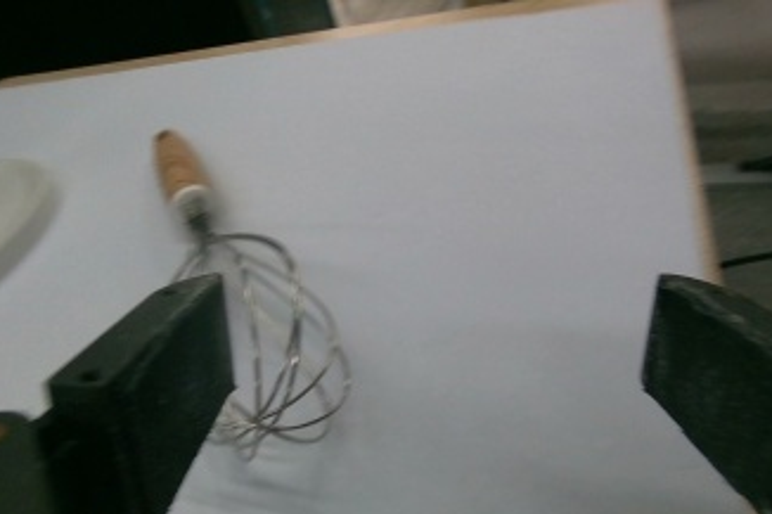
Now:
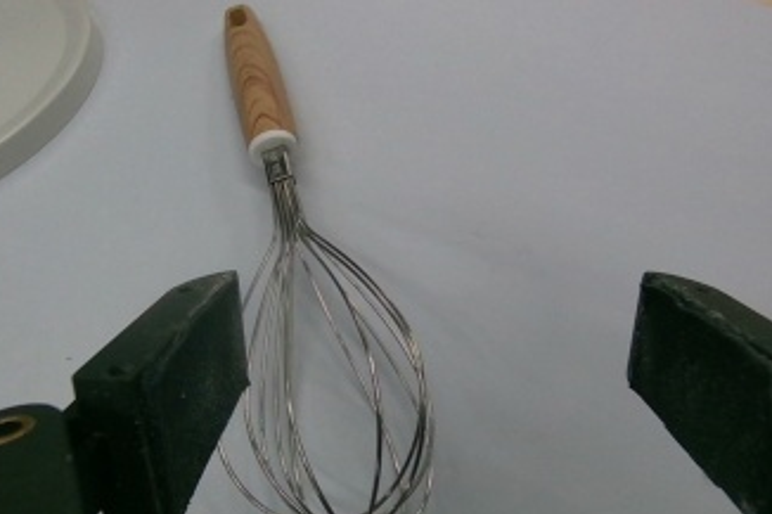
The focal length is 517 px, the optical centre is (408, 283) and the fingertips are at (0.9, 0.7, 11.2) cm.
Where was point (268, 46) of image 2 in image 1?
[186, 144]
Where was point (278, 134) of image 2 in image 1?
[194, 188]
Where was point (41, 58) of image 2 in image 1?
[5, 212]
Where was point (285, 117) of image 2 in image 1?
[201, 179]
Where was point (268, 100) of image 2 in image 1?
[185, 171]
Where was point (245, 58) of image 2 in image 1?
[165, 153]
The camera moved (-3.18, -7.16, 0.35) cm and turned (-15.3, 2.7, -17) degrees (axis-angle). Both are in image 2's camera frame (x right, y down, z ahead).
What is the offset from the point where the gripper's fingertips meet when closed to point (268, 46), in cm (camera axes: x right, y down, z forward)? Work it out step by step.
Same point in image 1: (186, 144)
Lens distortion: small
Corrected for the turn = (186, 144) rotated by (15.3, -2.7, 17) degrees = (205, -100)
Disparity in y = -100 - 46 = -146 px
Pixels from centre = -100 - 283 = -383 px
Depth = (focal length * move down - pixels from centre * move ahead) / disparity = (517 * (-7.16) - (-383) * 0.35) / (-146) = (-3701.72 - (-134.05)) / (-146) = -3567.67 / (-146) = 24.4 cm
Right of the camera ≈ -6.7 cm
Down from the camera ≈ -11.4 cm
Offset = (right, down, depth) - fingertips = (-6.7, -11.4, 24.4) - (0.9, 0.7, 11.2) = (-7.6, -12.1, 13.2) cm
Between the fingers? no
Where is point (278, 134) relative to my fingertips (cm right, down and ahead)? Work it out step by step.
Same point in image 1: (194, 188)
Lens distortion: small
Corrected for the turn = (194, 188) rotated by (15.3, -2.7, 17) degrees = (204, -41)
Disparity in y = -41 - 134 = -175 px
Pixels from centre = -41 - 283 = -324 px
Depth = (focal length * move down - pixels from centre * move ahead) / disparity = (517 * (-7.16) - (-324) * 0.35) / (-175) = (-3701.72 - (-113.4)) / (-175) = -3588.32 / (-175) = 20.5 cm
Right of the camera = (x - centre x) * depth / focal length = (278 - 408) * 20.5 / 517 = -5.2 cm
Down from the camera = (y - centre y) * depth / focal length = (134 - 283) * 20.5 / 517 = -5.9 cm
Offset = (right, down, depth) - fingertips = (-5.2, -5.9, 20.5) - (0.9, 0.7, 11.2) = (-6.1, -6.6, 9.3) cm
Between the fingers? no
